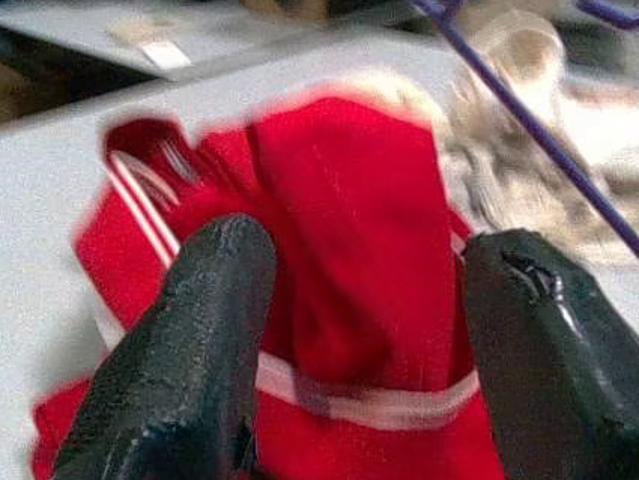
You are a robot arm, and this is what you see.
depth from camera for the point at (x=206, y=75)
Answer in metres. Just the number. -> 0.819
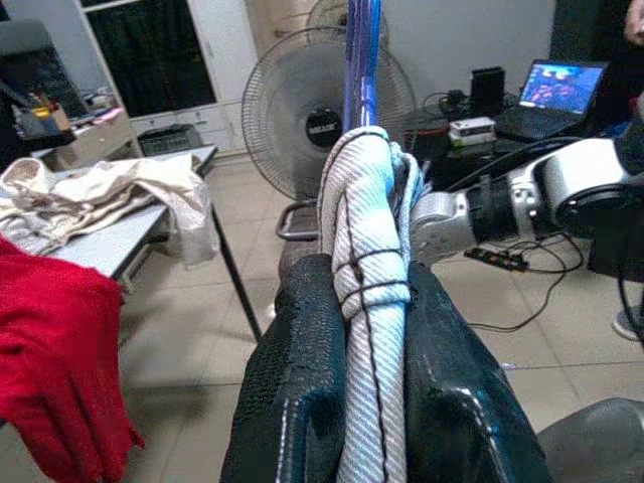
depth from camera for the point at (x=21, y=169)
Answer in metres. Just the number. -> 0.781
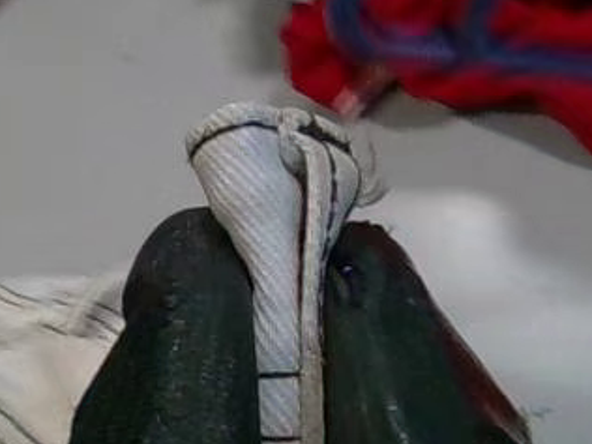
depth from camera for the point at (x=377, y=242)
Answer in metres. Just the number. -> 0.079
